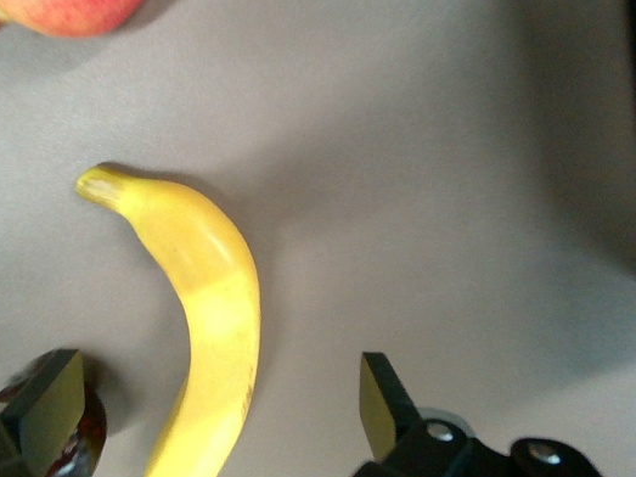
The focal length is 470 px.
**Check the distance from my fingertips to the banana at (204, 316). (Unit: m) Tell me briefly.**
The gap between the jaw tips and the banana at (204, 316) is about 0.050 m.

